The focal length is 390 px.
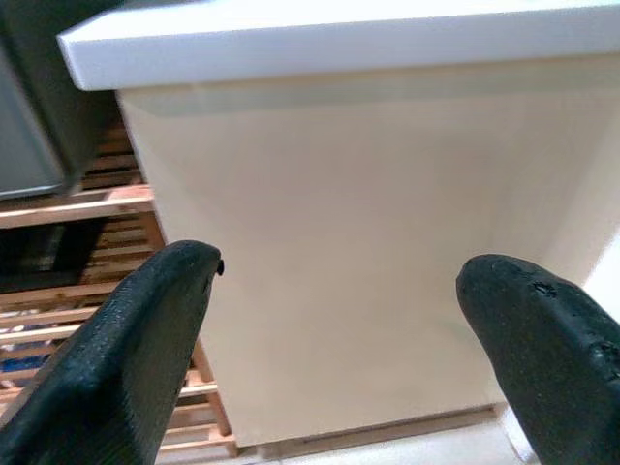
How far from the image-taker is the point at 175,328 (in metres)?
0.079

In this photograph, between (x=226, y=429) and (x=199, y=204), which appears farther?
(x=226, y=429)

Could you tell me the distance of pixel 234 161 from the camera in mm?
325

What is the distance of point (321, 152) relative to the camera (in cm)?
32.8

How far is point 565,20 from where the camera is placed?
273 millimetres

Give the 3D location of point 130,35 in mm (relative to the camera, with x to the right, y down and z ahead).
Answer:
(-119, -127, 258)

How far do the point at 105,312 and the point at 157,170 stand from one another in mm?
281

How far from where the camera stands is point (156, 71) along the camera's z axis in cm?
26.9

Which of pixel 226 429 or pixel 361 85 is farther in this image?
pixel 226 429

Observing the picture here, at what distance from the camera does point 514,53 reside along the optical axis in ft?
0.928

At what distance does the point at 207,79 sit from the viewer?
10.82 inches

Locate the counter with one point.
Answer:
(329, 242)

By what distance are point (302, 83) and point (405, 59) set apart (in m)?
0.075

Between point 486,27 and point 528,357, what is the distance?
0.869ft

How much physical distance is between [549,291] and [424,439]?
0.888 meters

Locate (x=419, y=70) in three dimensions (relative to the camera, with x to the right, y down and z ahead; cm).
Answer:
(8.0, -11.5, 28.7)

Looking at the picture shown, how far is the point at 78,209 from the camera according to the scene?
37.3 cm

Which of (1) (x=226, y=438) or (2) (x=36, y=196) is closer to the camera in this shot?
(2) (x=36, y=196)
